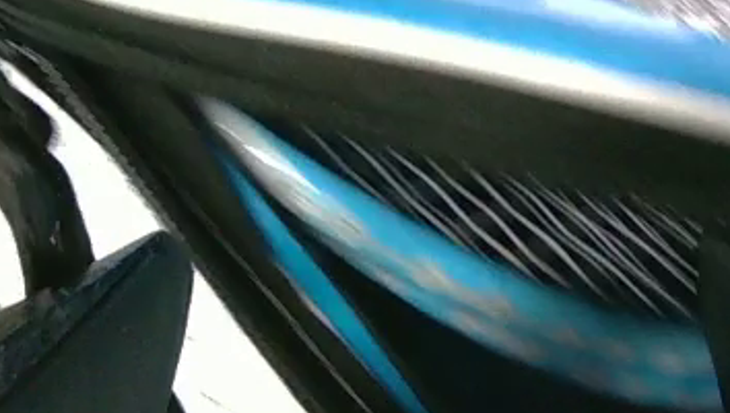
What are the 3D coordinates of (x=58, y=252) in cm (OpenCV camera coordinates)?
(-4.1, 0.6, 12.5)

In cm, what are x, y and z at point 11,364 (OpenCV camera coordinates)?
(-3.6, 1.6, 9.6)

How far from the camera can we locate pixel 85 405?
11.3cm

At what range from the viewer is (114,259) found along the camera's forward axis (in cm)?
13.0

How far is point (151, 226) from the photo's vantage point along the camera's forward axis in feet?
1.104

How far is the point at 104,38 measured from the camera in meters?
0.102

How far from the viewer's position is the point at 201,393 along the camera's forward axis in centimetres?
31.3

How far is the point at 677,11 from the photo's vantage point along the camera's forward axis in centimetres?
30.1

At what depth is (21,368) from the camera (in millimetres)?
97

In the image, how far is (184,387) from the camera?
12.43 inches

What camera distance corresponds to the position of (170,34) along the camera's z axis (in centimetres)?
9.8
